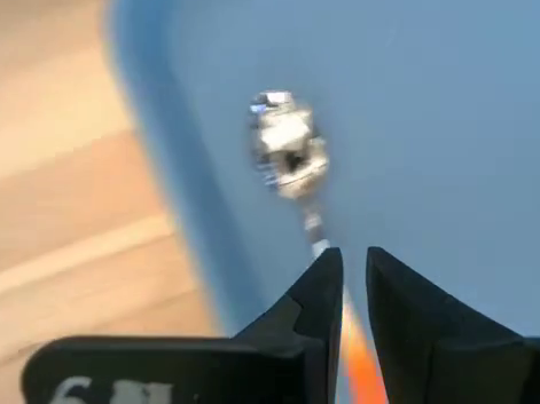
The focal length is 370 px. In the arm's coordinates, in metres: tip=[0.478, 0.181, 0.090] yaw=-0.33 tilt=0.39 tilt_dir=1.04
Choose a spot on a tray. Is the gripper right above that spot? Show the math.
Tray: pixel (491, 96)
Going straight down, the gripper lands at: (321, 242)
Gap right in the picture ≈ 0.088 m
Gap up in the picture ≈ 0.076 m
Picture right, in the arm's axes = (cos(yaw), sin(yaw)) = (cos(-0.33), sin(-0.33)) = (0.946, -0.324)
Picture up, in the arm's axes = (-sin(yaw), cos(yaw)) = (0.324, 0.946)
Move = gap right * picture right + gap up * picture up = 0.088 * (0.946, -0.324) + 0.076 * (0.324, 0.946) = (0.108, 0.043) m
Goal = tip + move = (0.478, 0.181) + (0.108, 0.043) = (0.586, 0.224) m
Distance to move = sqrt(0.108^2 + 0.043^2) = 0.116 m
Lined up (within 0.02 m)? 0.116 >= 0.02, so no
